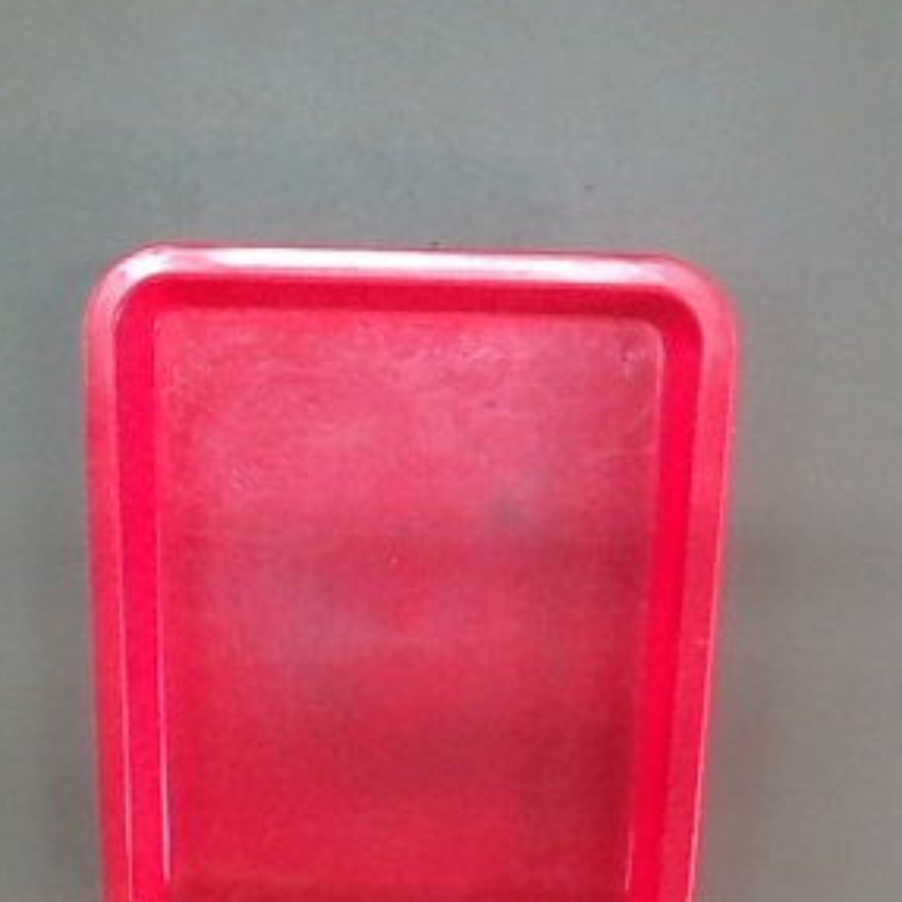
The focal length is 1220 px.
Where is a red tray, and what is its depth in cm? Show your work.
Position in the image: (403, 488)
Endpoints: (95, 622), (711, 634)
Span in the image = √((711 − 95)² + (634 − 622)²) = 616 px
Real span ≈ 26.2 cm
Distance from the camera = focal length × real span / span in the image = 1220 × 26.2 / 616 = 51.9 cm
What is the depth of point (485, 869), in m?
0.57
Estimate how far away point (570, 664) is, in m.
0.55
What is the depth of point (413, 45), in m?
0.49
